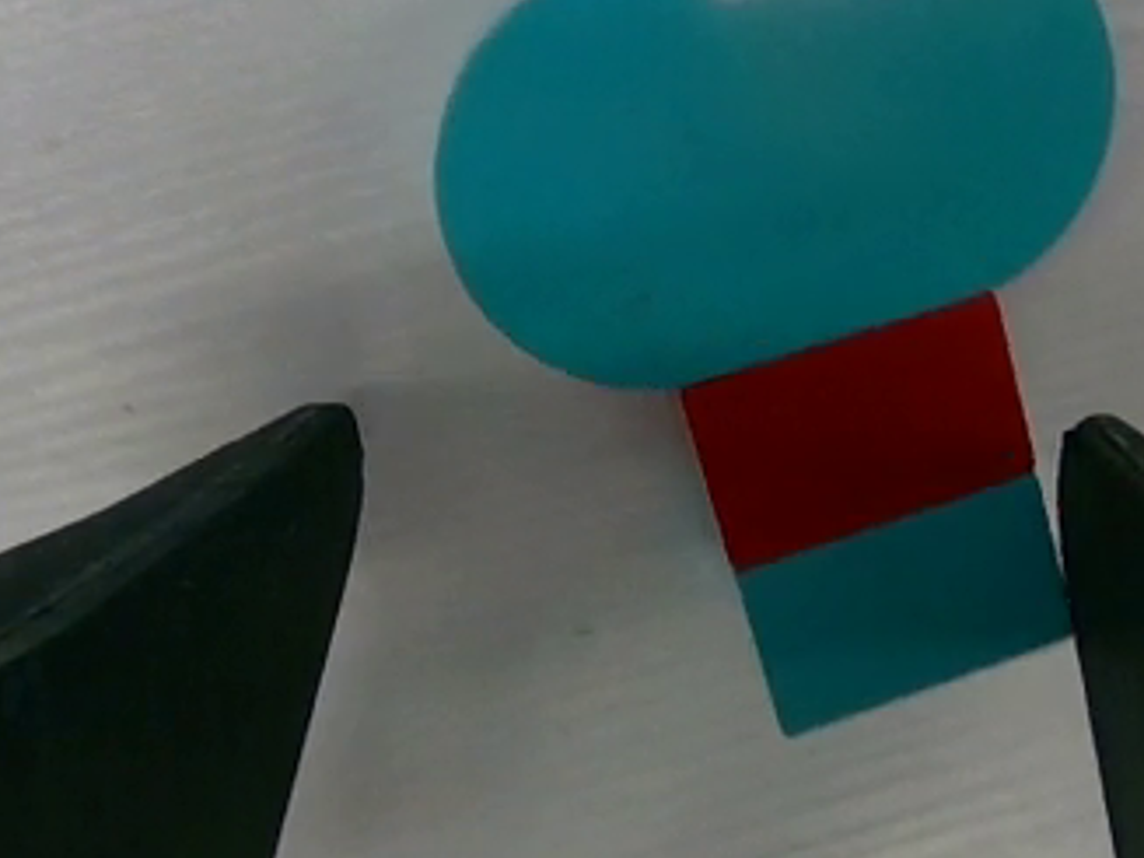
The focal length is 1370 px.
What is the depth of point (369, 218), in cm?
14.3
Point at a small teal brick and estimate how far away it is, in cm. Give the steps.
Location: (897, 611)
Edge pixels: (761, 656), (1053, 557)
Size in pixels = sqrt((1053 - 761)^2 + (656 - 557)^2) = 308 px
True size: about 3.0 cm
Depth = focal length * true size / size in pixels = 1370 * 3.0 / 308 = 13.3 cm
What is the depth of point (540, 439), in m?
0.152
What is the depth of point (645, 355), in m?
0.121
